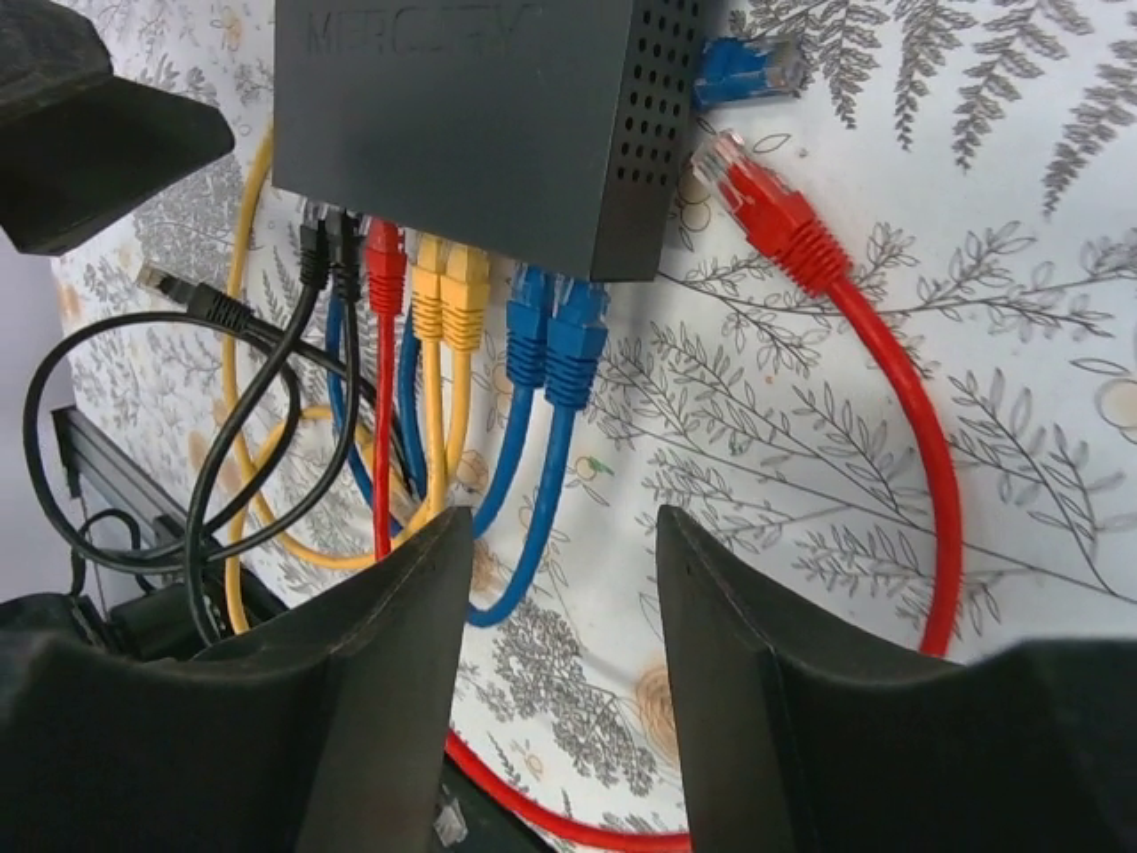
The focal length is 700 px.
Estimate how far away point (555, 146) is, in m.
0.15
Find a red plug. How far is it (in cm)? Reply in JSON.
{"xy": [779, 223], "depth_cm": 15.8}
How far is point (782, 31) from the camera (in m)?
0.15
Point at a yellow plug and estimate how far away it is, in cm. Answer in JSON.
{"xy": [468, 265], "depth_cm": 19.9}
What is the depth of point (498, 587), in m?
0.27
